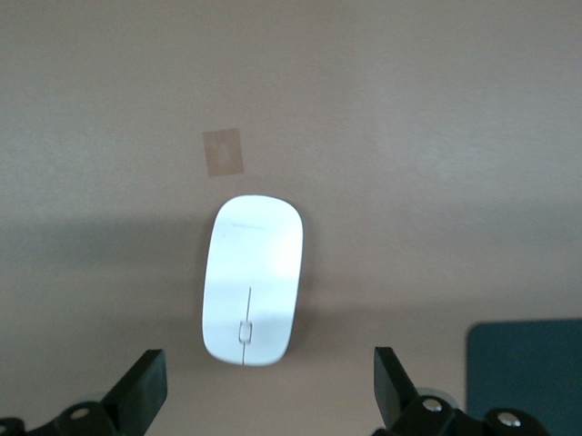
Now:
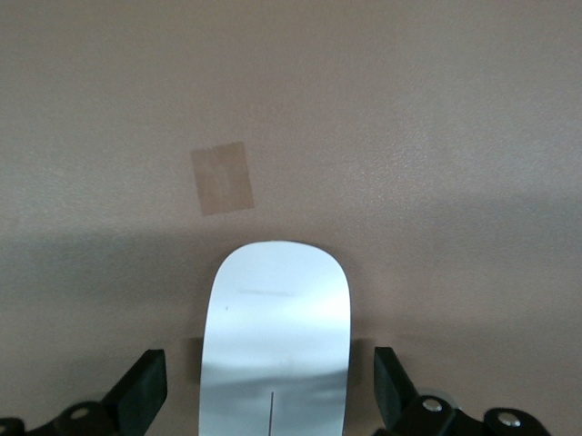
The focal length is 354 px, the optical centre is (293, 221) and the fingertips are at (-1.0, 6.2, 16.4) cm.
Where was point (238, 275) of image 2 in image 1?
[231, 215]
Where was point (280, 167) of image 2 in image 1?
[262, 146]
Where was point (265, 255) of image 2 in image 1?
[249, 204]
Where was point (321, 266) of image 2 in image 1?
[286, 214]
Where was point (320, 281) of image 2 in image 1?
[284, 222]
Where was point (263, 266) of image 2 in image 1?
[248, 211]
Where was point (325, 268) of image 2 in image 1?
[288, 215]
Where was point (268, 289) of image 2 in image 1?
[250, 224]
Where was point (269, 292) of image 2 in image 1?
[251, 226]
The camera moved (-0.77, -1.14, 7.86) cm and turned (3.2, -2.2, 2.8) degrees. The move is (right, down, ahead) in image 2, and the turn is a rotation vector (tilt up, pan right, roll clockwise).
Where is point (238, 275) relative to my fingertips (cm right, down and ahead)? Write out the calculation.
Same point in image 1: (231, 215)
Lens distortion: small
With the camera's turn undone = (231, 215) rotated by (-3.2, 2.2, -2.8) degrees = (245, 237)
Parallax in y = 237 − 275 = -38 px
Pixels from centre = 237 − 221 = 16 px
Depth = (focal length × move down − pixels from centre × move ahead) / parallax = (354 × (-1.14) − 16 × 7.86) / (-38) = (-403.56 − 125.76) / (-38) = -529.32 / (-38) = 13.9 cm
Right of the camera = (x − centre x) × depth / focal length = (238 − 293) × 13.9 / 354 = -2.2 cm
Down from the camera = (y − centre y) × depth / focal length = (275 − 221) × 13.9 / 354 = 2.1 cm
Offset = (right, down, depth) − fingertips = (-2.2, 2.1, 13.9) − (-1.0, 6.2, 16.4) = (-1.2, -4.1, -2.5) cm
Would the fingertips close on that exact spot? no
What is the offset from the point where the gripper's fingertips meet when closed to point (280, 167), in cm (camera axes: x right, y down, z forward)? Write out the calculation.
Same point in image 1: (262, 146)
Lens distortion: small
With the camera's turn undone = (262, 146) rotated by (-3.2, 2.2, -2.8) degrees = (273, 168)
Parallax in x = 273 − 280 = -7 px, too small to triangulate
Depth by eye ≈ 15.7 cm
Right of the camera = (x − centre x) × depth / focal length = (280 − 293) × 15.7 / 354 = -0.6 cm
Down from the camera = (y − centre y) × depth / focal length = (167 − 221) × 15.7 / 354 = -2.4 cm
Offset = (right, down, depth) − fingertips = (-0.6, -2.4, 15.7) − (-1.0, 6.2, 16.4) = (0.4, -8.6, -0.7) cm
Would the fingertips close on that exact spot? no
